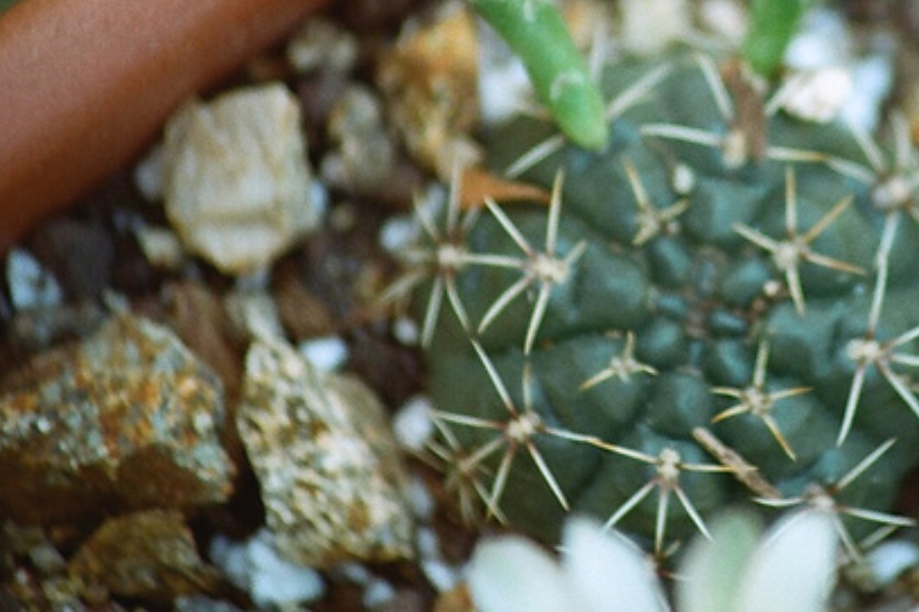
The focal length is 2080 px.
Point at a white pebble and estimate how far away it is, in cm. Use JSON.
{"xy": [240, 177], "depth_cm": 25.1}
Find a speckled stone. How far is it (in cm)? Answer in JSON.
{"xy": [321, 461], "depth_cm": 23.6}
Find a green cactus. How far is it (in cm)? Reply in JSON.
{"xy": [689, 317], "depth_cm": 22.4}
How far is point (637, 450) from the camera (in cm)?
22.1
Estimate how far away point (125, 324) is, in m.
0.242
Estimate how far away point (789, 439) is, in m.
0.221
